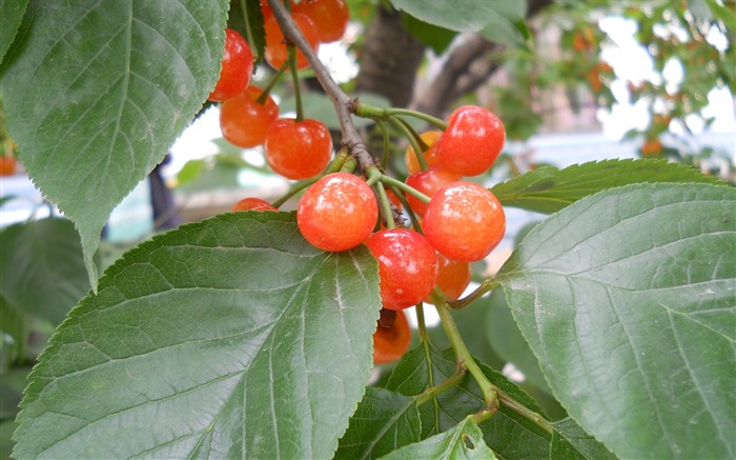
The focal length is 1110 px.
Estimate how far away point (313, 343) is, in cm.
22.4
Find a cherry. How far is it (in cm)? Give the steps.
Pixel: (464, 221)
Edges: (425, 213), (505, 230)
Size in pixels = √((505 − 425)² + (230 − 213)²) = 82 px
Actual size ≈ 1.7 cm
Distance from the camera = focal length × actual size ÷ size in pixels = 1110 × 1.7 ÷ 82 = 23.0 cm
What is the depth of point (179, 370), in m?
0.224
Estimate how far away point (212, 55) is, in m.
0.236
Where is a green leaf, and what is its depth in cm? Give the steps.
Pixel: (588, 181)
Edges: (493, 194), (716, 179)
Size in pixels = √((716 − 493)² + (194 − 179)²) = 224 px
Actual size ≈ 5.2 cm
Distance from the camera = focal length × actual size ÷ size in pixels = 1110 × 5.2 ÷ 224 = 25.8 cm
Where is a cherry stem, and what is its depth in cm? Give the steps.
Pixel: (394, 111)
Edges: (354, 108), (446, 122)
Size in pixels = √((446 − 354)² + (122 − 108)²) = 93 px
Actual size ≈ 2.2 cm
Distance from the camera = focal length × actual size ÷ size in pixels = 1110 × 2.2 ÷ 93 = 26.3 cm
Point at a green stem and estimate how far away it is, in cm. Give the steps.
Pixel: (466, 355)
Edges: (432, 294), (496, 408)
Size in pixels = √((496 − 432)² + (408 − 294)²) = 131 px
Actual size ≈ 2.9 cm
Distance from the camera = focal length × actual size ÷ size in pixels = 1110 × 2.9 ÷ 131 = 24.6 cm
